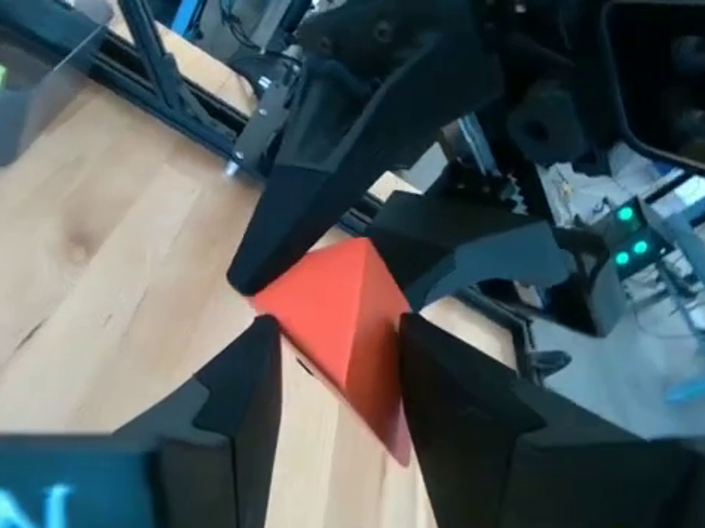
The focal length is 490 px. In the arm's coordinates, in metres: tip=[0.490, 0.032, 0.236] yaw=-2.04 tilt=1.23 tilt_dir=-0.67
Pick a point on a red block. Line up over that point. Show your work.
Red block: at (336, 301)
Going straight down, the gripper lands at: (335, 349)
Offset right in the image ≈ -0.004 m
Offset up in the image ≈ 0.008 m
Image right, in the arm's axes = (cos(yaw), sin(yaw)) = (cos(-2.04), sin(-2.04)) = (-0.452, -0.892)
Image up, in the arm's axes = (-sin(yaw), cos(yaw)) = (0.892, -0.452)
Move = offset right * image right + offset up * image up = -0.004 * (-0.452, -0.892) + 0.008 * (0.892, -0.452) = (0.009, 0.000) m
Target = tip + move = (0.490, 0.032) + (0.009, 0.000) = (0.499, 0.032) m
Length of the move = sqrt(0.009^2 + 0.000^2) = 0.009 m
Lined up to begin with (within 0.02 m)? 0.009 < 0.02, so yes
